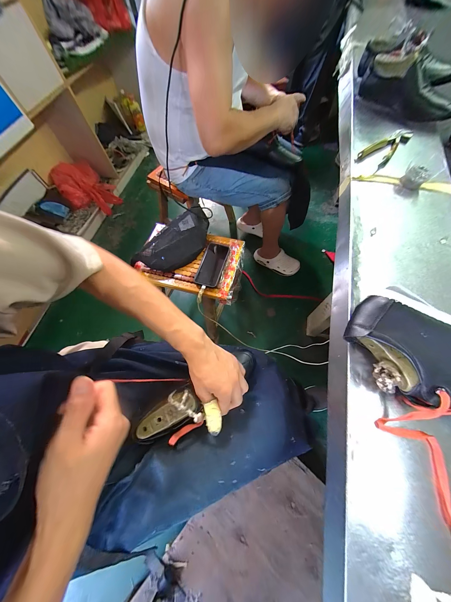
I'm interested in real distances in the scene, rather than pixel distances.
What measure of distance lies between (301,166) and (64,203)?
1.448 metres

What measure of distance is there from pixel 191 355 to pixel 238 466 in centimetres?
20.5

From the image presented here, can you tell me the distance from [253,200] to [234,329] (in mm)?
645

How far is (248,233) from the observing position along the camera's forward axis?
1.284 metres

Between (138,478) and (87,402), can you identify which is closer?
(87,402)

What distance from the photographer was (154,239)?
0.714 m

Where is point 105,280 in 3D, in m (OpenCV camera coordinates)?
(-0.186, -0.032, 0.311)

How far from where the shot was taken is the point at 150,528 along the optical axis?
1.041 ft

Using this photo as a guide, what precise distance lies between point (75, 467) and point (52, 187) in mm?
1643

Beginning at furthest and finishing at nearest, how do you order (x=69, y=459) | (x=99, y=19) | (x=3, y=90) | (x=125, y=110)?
(x=125, y=110) > (x=99, y=19) > (x=3, y=90) > (x=69, y=459)

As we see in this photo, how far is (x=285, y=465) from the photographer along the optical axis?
0.772 m

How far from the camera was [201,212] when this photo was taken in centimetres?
72.4

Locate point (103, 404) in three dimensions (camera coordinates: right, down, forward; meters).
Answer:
(-0.141, 0.120, 0.233)

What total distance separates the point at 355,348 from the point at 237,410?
25.2 cm

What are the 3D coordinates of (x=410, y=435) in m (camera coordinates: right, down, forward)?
(0.246, 0.179, 0.266)

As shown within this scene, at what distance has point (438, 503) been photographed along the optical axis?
24.7cm

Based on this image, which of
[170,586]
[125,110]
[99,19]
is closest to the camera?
[170,586]

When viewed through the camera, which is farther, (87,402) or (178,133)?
(178,133)

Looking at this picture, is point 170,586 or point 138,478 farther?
point 170,586

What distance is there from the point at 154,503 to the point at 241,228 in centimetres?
124.7

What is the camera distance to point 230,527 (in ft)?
2.240

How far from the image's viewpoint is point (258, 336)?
109.0 cm

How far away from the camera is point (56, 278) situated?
0.277 metres
